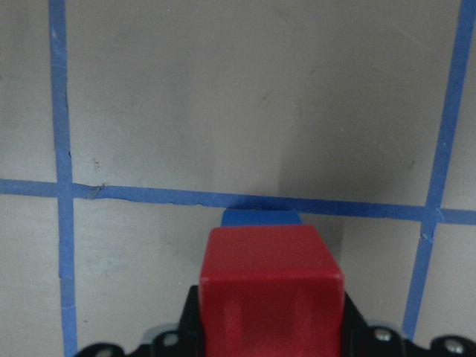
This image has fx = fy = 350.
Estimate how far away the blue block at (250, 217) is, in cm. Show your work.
True size ≈ 4.8 cm
Endpoints: (222, 217), (300, 217)
Size in the image = 300 - 222 = 78 px
Depth = focal length × true size / size in the image = 350 × 4.8 / 78 = 21.5 cm
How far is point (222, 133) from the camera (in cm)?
21.4
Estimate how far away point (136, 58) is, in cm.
20.5
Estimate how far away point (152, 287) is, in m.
0.237
